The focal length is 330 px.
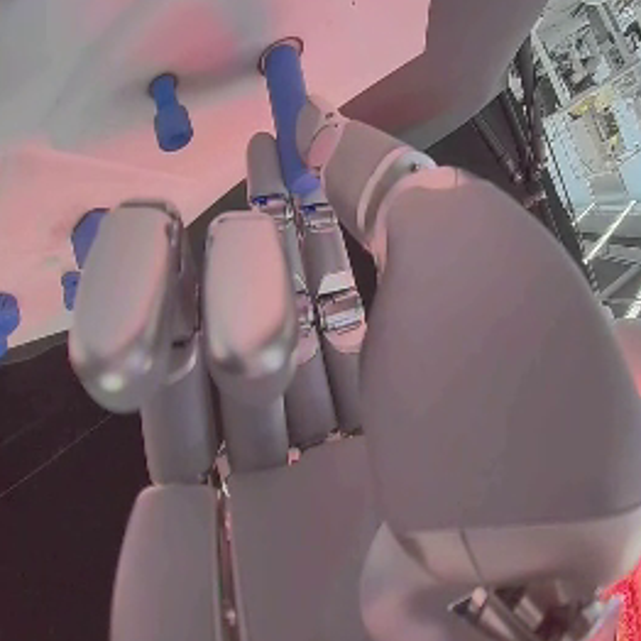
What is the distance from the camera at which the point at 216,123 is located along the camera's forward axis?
0.490 feet

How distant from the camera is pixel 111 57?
8.1cm

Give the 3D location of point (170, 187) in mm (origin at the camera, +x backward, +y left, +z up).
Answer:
(-180, 90, 58)

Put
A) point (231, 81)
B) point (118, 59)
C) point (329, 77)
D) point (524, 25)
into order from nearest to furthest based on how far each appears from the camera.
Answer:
1. point (118, 59)
2. point (231, 81)
3. point (329, 77)
4. point (524, 25)

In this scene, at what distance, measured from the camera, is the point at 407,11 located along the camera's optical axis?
0.141m

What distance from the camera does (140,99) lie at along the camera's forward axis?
10.4cm

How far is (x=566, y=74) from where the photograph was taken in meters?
2.220

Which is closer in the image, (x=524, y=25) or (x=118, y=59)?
(x=118, y=59)

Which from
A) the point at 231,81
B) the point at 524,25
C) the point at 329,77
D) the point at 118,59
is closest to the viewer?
the point at 118,59

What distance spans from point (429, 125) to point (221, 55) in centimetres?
39.7

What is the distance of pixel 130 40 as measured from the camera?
79mm

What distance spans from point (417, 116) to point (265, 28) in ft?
0.954

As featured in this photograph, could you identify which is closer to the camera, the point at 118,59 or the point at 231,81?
the point at 118,59

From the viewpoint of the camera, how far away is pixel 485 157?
57.3 cm

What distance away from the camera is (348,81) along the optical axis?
186mm

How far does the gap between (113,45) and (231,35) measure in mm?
43

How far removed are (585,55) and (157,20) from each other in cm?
376.0

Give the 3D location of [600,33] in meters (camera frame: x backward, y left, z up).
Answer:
(-1.713, -2.433, 1.990)

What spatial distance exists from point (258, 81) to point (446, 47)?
166mm

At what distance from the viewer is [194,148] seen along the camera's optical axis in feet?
0.520

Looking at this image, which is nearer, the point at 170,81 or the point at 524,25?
the point at 170,81

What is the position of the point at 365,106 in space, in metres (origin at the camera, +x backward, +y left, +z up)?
(-0.239, -0.032, 0.136)

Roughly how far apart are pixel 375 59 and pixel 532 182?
553mm
